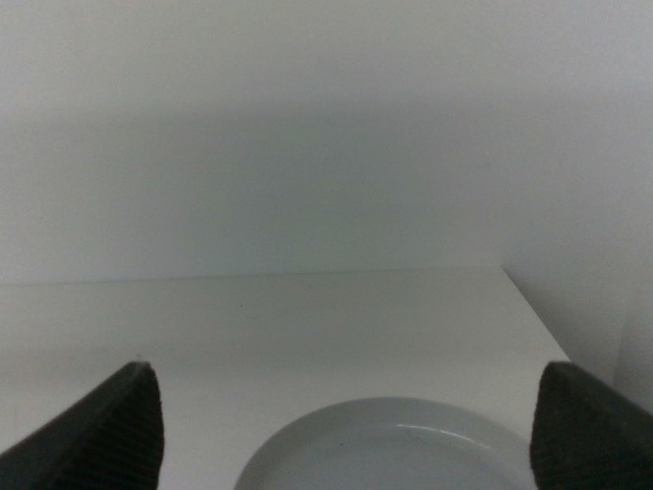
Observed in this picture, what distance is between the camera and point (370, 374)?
18.92 inches

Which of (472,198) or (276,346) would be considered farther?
(472,198)

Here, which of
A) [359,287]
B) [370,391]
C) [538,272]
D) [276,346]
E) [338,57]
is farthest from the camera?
[538,272]

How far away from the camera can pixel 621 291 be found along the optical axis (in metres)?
0.69

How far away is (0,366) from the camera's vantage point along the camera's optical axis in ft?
1.65

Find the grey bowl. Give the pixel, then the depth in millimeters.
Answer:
[391, 449], 393 millimeters

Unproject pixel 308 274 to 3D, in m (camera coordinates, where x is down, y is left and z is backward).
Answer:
(0.032, 0.020, -0.665)

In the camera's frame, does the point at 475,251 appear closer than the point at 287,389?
No

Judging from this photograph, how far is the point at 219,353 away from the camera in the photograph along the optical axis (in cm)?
51.7

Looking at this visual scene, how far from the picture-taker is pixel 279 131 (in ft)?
1.98

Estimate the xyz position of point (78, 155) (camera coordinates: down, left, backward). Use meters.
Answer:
(-0.088, 0.246, -0.604)

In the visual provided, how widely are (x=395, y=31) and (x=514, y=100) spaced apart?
0.442ft

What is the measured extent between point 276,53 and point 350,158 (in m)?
0.12

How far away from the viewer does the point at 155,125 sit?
0.60 m

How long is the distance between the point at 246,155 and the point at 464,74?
224mm

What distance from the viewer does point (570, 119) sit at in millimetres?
613

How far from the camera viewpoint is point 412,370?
1.594 feet
